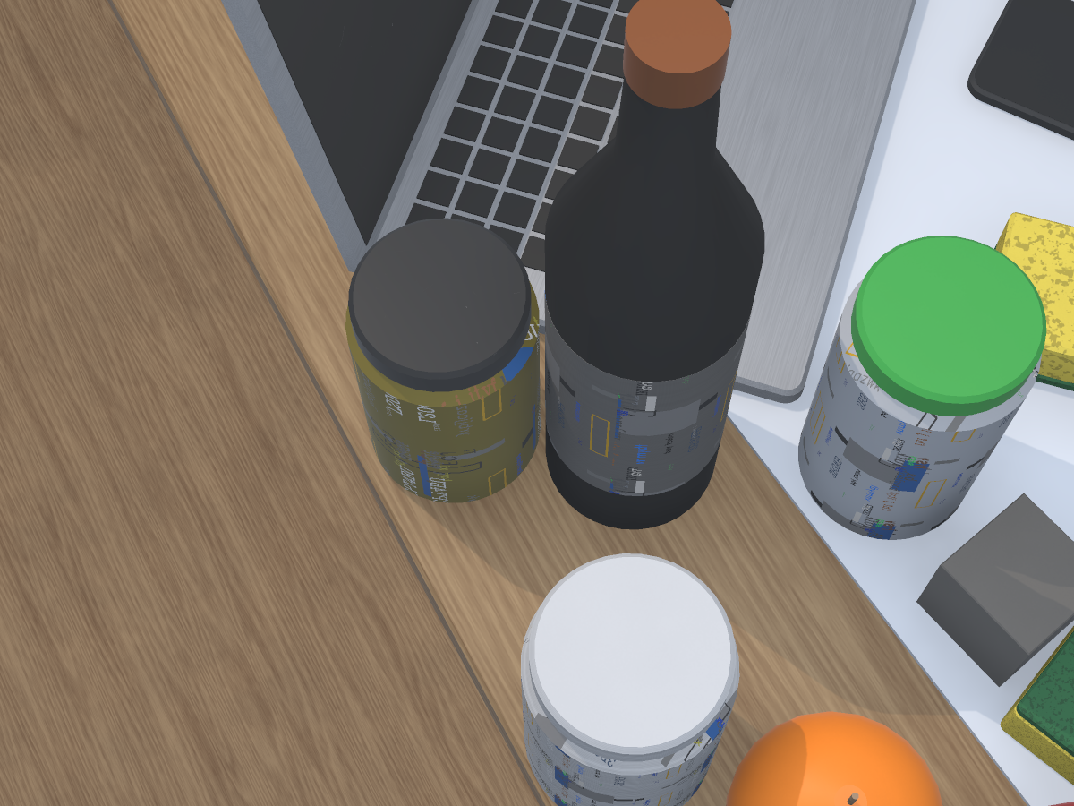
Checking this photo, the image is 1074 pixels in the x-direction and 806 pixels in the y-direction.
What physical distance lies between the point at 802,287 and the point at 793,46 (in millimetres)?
135

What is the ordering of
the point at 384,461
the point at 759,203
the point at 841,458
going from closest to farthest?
the point at 841,458, the point at 384,461, the point at 759,203

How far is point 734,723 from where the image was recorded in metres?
0.69

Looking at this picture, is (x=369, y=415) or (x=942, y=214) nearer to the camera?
(x=369, y=415)

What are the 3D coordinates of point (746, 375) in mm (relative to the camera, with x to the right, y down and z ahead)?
(94, -12, 742)

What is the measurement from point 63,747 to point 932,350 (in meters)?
0.96

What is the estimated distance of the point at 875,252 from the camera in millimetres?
781

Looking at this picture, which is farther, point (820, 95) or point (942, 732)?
point (820, 95)

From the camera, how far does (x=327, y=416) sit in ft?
4.83

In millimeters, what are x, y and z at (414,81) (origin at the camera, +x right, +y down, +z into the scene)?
(-57, -149, 772)

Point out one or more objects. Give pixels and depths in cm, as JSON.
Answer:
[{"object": "block", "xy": [1005, 589], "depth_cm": 66.1}]

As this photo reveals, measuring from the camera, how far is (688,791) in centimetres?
64.6

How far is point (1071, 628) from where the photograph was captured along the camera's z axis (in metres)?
0.70

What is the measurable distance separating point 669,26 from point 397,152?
12.54 inches

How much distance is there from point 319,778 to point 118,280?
1.649ft

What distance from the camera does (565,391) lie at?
2.080ft

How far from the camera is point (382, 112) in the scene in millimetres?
745

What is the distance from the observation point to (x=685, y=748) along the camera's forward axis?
0.58 meters
